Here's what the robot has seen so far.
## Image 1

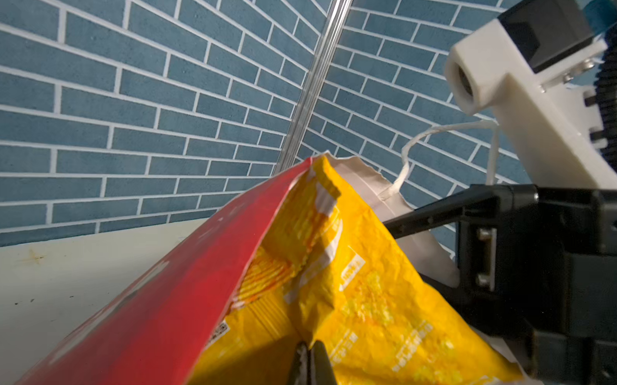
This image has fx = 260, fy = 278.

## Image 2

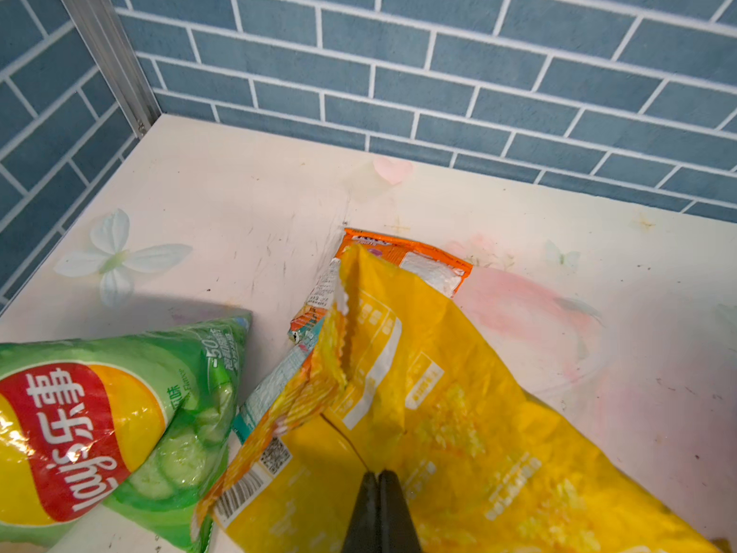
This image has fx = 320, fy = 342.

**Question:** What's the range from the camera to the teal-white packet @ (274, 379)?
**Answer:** 23.5 centimeters

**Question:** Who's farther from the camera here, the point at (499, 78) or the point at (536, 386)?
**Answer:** the point at (499, 78)

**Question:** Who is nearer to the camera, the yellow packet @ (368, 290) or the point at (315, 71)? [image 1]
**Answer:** the yellow packet @ (368, 290)

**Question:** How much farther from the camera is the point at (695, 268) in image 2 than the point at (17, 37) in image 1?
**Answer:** 8.5 centimeters

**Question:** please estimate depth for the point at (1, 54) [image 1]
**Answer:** 29.1 centimeters

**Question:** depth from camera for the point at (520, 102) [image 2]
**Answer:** 39.0 centimeters

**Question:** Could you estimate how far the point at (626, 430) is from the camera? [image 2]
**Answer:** 26.8 centimeters

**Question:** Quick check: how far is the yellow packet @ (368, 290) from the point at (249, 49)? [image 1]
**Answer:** 53.6 centimeters

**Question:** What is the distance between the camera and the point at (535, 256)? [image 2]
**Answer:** 36.9 centimeters

